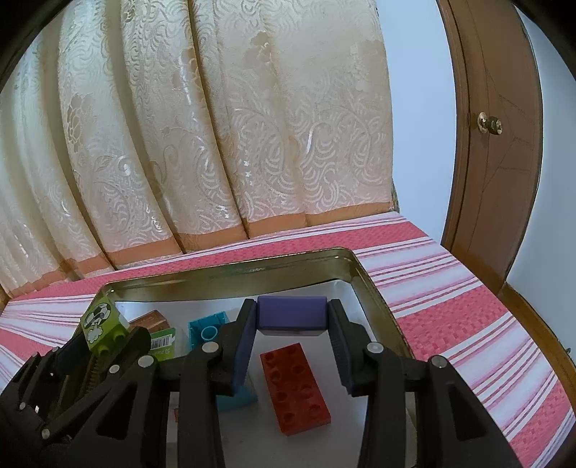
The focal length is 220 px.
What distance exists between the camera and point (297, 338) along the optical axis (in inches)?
7.08

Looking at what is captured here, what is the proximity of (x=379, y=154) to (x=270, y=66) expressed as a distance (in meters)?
0.20

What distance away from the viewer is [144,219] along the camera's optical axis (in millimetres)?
282

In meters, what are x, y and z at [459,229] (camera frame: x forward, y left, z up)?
(0.527, -0.512, 0.056)

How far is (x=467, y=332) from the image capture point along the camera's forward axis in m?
0.15

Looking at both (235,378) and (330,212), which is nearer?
(235,378)

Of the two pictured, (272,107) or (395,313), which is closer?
(395,313)

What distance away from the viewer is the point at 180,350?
4.88 inches

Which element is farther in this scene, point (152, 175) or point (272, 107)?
point (152, 175)

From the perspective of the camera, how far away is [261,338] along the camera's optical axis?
18.5 cm

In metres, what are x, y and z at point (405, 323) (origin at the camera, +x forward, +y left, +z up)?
(0.184, -0.111, -0.072)

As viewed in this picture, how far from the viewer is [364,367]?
7.2 centimetres

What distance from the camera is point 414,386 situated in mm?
63

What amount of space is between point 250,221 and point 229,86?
0.20 metres

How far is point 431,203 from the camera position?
458 millimetres

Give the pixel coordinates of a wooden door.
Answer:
(496, 144)

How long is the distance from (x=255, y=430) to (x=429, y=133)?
1.818 feet

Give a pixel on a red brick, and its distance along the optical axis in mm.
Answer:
(295, 386), 124 mm

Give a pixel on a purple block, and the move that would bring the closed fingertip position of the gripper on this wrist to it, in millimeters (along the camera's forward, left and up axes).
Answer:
[291,312], offset (-15, 1, 2)

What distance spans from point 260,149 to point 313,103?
9.5cm
